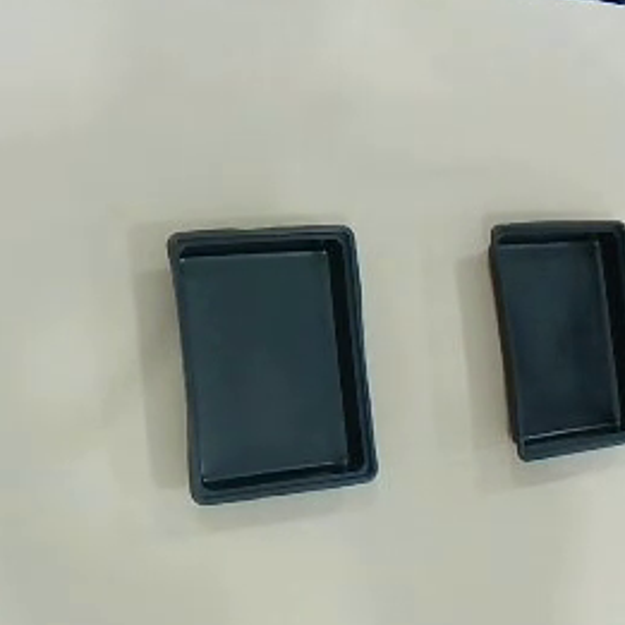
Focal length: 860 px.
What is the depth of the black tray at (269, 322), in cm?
62.2
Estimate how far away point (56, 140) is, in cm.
58.1
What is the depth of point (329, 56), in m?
0.639
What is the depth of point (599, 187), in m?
0.717
